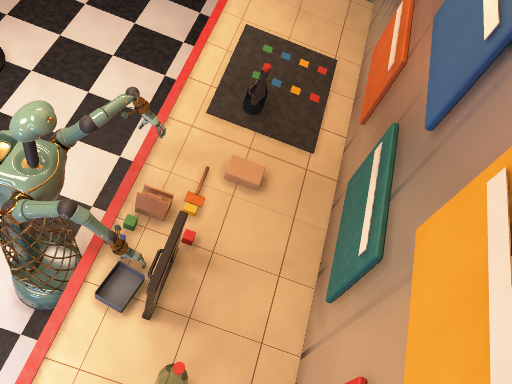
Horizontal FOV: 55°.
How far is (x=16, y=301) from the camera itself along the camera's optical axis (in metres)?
2.822

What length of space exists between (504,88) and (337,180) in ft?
4.888

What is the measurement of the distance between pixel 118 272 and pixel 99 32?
274.2cm

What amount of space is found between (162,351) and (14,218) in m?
0.755

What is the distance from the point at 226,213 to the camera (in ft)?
7.603

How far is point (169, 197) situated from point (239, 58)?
1.090m

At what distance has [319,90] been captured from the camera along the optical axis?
2902mm

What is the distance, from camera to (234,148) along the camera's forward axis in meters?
2.532

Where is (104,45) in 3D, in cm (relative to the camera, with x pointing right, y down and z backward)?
(-125.0, -120.9, -401.9)

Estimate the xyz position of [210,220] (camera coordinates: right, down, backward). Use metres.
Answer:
(-0.213, 0.133, -2.276)

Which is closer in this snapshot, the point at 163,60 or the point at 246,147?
the point at 246,147

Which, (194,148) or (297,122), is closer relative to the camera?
(194,148)

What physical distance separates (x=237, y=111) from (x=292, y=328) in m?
1.195

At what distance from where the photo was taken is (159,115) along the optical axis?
250.3 cm

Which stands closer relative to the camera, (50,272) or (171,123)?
(171,123)

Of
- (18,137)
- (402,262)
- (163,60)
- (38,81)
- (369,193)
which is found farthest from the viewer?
(163,60)

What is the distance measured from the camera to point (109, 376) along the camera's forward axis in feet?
5.988

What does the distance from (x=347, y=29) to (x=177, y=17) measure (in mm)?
1802

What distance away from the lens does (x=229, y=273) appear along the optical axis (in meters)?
2.162

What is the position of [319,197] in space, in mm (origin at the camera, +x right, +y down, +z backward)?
(327, 28, -2504)

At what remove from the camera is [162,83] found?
13.012 ft

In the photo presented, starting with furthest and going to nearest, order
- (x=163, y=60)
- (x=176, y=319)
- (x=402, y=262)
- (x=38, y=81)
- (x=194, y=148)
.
(x=163, y=60) → (x=38, y=81) → (x=194, y=148) → (x=176, y=319) → (x=402, y=262)

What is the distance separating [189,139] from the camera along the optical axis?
8.168 feet
